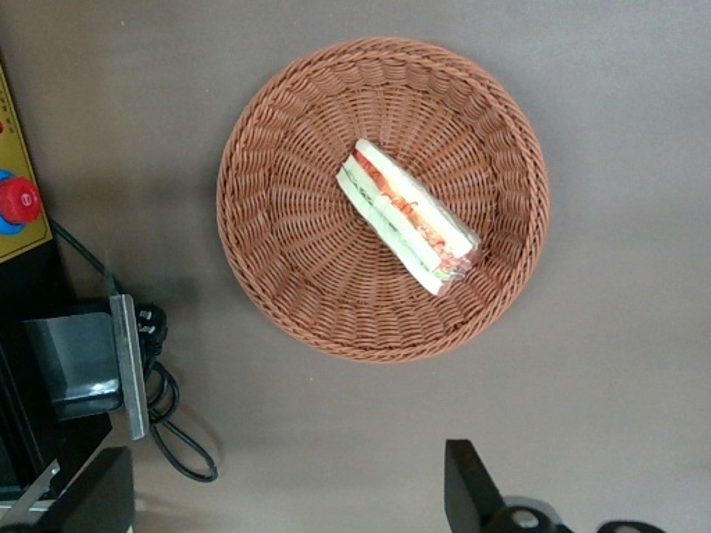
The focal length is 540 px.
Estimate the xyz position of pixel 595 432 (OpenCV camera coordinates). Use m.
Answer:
(0.268, 0.185, 0.600)

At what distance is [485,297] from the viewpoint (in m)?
0.51

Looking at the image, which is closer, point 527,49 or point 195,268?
point 527,49

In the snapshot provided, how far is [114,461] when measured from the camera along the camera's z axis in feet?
0.44

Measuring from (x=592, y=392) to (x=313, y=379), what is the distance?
1.001 ft

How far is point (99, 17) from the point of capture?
49.1 centimetres

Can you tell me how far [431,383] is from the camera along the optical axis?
0.59 meters

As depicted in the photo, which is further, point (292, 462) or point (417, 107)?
point (292, 462)

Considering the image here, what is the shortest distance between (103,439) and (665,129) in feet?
2.21

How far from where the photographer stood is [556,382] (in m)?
0.58

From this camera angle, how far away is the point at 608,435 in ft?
1.97

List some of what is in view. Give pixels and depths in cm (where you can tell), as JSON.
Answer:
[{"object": "sandwich", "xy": [406, 218], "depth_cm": 43.6}, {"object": "round reddish-brown basket", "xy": [292, 272], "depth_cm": 54.0}, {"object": "loose cable", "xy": [174, 426]}]

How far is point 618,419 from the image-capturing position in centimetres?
59.3

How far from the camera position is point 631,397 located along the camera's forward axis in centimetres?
58.3

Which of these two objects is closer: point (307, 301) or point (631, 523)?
point (631, 523)

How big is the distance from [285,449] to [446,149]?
388 mm

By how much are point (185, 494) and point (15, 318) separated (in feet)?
1.01

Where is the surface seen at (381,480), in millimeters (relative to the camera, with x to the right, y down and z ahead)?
(31, 253, 641)
